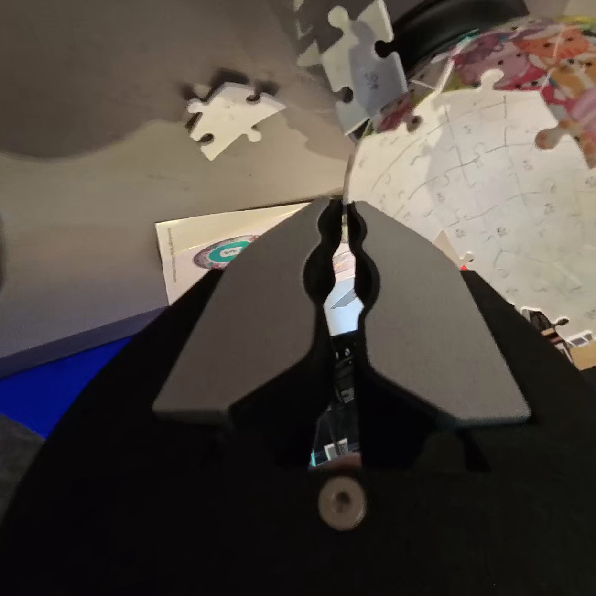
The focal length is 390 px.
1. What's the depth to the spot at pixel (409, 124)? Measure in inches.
4.0 inches from the camera.
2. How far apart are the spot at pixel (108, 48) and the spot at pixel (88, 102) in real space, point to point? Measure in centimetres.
The distance is about 2.2 centimetres.
